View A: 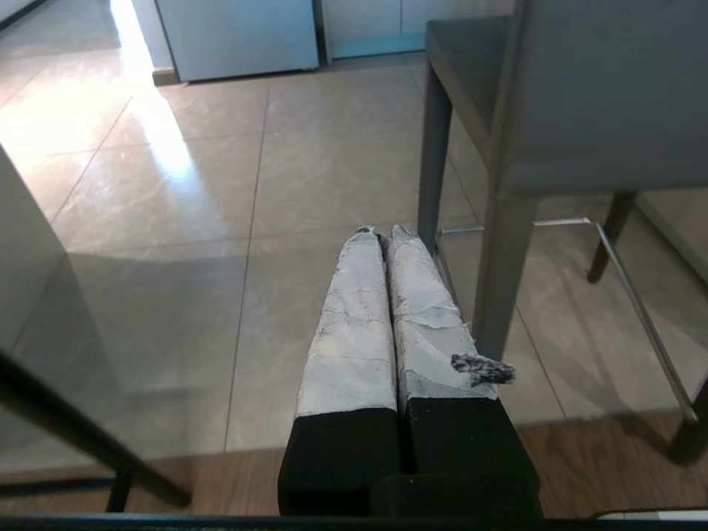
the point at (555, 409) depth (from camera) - 35.2 inches.
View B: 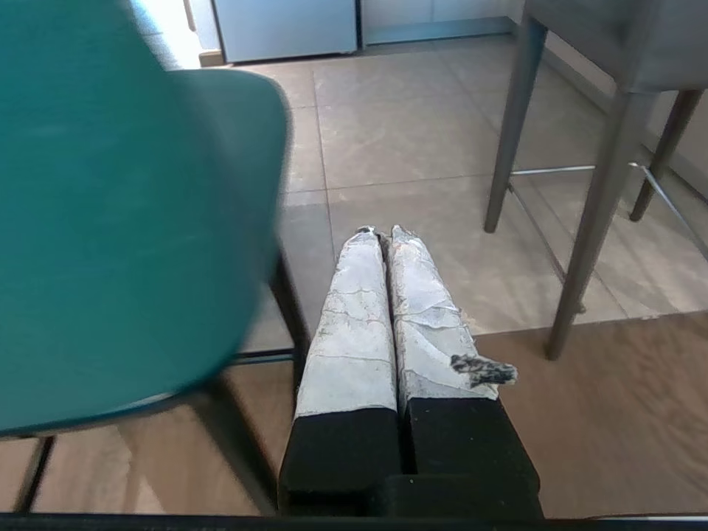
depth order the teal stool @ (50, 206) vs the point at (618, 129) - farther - The point at (618, 129).
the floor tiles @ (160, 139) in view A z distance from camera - 70.4 inches.
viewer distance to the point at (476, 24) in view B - 95.2 inches.
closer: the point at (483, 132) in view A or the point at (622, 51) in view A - The point at (622, 51) in view A.
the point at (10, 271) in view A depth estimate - 42.6 inches.
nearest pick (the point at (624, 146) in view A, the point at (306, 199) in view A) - The point at (624, 146) in view A.
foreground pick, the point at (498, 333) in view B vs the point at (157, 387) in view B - The point at (157, 387) in view B.
